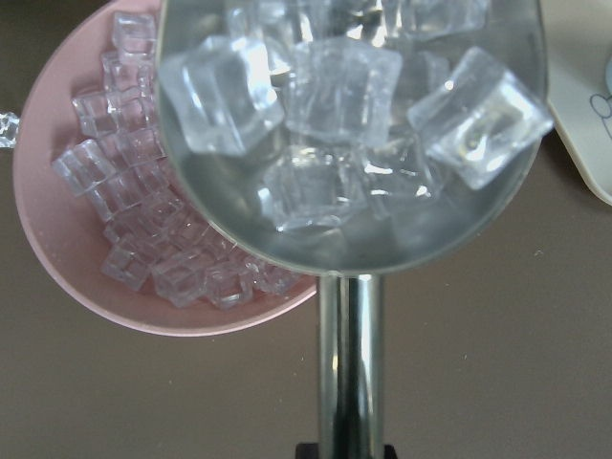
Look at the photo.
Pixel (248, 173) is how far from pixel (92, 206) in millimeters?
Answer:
189 mm
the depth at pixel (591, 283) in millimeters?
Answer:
288 mm
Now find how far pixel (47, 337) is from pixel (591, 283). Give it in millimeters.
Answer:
368 mm
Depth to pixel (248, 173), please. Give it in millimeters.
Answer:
114 mm
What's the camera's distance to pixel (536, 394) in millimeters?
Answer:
275 mm
